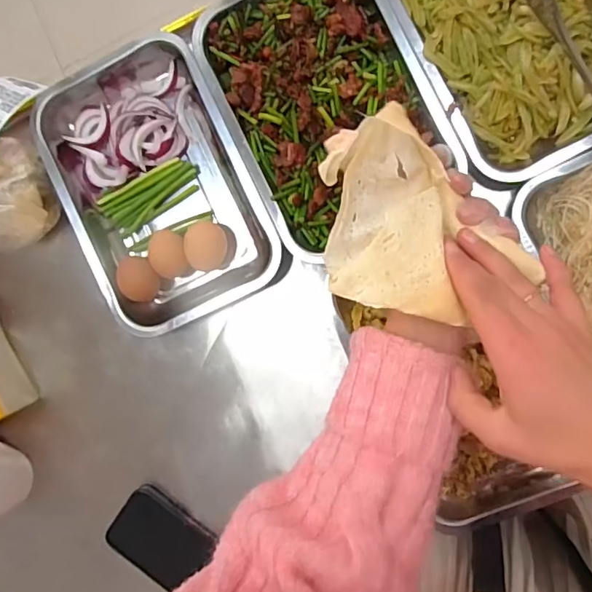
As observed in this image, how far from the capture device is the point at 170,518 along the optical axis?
627 millimetres

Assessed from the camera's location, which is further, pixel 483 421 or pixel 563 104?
pixel 563 104

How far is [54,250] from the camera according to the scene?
65.5 cm

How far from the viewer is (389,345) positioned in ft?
1.136

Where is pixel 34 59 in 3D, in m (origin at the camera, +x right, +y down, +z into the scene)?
(-0.747, -0.679, 1.525)

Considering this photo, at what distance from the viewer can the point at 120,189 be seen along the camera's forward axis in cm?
61.4

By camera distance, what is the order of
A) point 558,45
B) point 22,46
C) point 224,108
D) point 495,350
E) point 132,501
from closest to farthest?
point 495,350, point 558,45, point 224,108, point 132,501, point 22,46

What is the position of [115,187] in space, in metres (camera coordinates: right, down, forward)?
(-0.207, -0.125, 0.614)

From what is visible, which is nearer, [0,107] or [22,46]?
[0,107]

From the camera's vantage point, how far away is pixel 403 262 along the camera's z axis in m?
0.339

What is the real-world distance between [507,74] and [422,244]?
0.895ft

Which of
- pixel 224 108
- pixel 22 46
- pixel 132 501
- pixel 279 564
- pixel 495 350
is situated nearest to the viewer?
pixel 495 350

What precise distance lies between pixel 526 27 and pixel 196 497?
60.4cm

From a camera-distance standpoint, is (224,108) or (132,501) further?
(132,501)

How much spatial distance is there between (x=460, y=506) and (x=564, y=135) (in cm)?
40.1

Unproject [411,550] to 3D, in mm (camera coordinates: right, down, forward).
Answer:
(74, 162, 341)

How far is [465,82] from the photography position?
0.512 m

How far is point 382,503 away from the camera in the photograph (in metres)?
0.339

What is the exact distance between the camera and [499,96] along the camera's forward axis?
0.501 meters

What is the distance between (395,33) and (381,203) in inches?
10.58

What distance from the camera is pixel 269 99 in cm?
54.8

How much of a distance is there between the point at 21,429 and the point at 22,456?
32mm

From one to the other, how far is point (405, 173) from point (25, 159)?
1.517 feet
